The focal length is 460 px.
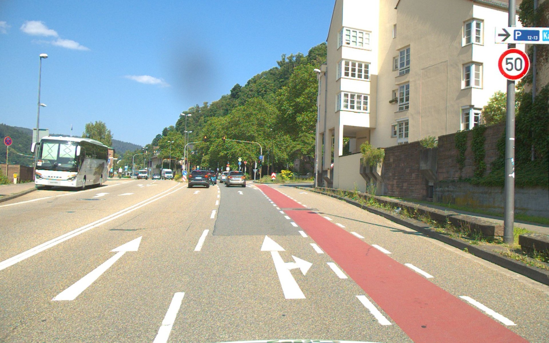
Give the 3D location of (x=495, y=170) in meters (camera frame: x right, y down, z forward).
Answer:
(8.44, 0.06, 18.02)

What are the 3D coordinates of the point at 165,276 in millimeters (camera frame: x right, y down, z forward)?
(-1634, 1481, 6658)

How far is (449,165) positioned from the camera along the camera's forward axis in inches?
854

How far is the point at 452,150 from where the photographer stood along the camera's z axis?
21455mm

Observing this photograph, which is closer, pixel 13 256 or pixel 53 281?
pixel 53 281

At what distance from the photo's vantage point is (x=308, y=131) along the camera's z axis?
76.5 meters

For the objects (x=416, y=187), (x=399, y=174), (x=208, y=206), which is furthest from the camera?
(x=399, y=174)

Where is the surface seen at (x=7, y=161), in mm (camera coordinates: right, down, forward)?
(-18476, -475, 31432)

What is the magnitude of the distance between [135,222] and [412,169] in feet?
55.3

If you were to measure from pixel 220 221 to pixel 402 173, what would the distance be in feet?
52.6

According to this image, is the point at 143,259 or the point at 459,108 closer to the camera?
the point at 143,259

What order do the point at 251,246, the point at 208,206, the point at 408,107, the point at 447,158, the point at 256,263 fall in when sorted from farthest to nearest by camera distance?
1. the point at 408,107
2. the point at 447,158
3. the point at 208,206
4. the point at 251,246
5. the point at 256,263

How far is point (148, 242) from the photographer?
9.62 m

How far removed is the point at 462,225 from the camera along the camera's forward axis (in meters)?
10.6

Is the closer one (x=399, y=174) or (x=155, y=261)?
(x=155, y=261)

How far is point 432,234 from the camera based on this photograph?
11.2 m

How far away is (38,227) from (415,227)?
392 inches

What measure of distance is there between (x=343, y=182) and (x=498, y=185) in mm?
21799

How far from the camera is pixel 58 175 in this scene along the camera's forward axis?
97.8ft

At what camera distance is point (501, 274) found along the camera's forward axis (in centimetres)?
695

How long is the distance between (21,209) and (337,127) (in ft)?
91.3

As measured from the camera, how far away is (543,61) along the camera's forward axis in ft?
52.1

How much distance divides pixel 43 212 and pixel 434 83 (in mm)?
26393
